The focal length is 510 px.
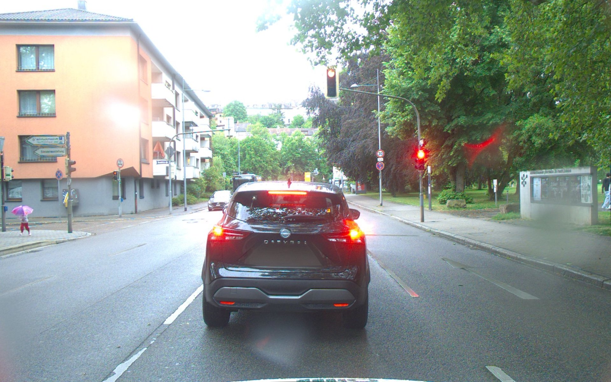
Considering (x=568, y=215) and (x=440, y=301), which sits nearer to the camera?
(x=440, y=301)

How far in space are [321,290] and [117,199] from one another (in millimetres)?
31760

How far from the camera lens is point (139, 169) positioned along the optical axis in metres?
34.8

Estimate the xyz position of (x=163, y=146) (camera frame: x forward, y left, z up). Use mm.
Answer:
(43265, 12350, 3283)

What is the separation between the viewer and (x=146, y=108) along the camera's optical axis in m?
37.9

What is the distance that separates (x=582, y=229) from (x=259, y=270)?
12.7 m

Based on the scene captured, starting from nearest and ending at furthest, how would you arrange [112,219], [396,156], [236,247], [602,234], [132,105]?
[236,247] < [602,234] < [112,219] < [132,105] < [396,156]

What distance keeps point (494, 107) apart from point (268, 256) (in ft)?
103

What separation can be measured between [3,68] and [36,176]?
6848 millimetres

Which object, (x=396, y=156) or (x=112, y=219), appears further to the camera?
(x=396, y=156)

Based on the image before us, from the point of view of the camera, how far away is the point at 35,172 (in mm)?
32943

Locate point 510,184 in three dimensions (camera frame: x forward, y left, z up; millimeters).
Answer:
(36354, -14169, 243)

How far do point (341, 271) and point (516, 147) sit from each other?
29890 millimetres

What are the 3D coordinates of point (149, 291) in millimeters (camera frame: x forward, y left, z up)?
(7853, 2460, -1501)

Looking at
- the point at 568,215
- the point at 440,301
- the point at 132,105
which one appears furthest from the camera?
the point at 132,105

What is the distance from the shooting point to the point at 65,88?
33.1 meters

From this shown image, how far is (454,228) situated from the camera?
19.2 meters

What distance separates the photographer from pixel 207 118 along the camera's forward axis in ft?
221

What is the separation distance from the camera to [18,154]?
3290 cm

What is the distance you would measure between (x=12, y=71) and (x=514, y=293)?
3448 cm

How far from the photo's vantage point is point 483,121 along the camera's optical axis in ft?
104

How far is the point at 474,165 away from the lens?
129ft

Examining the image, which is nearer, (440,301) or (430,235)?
(440,301)
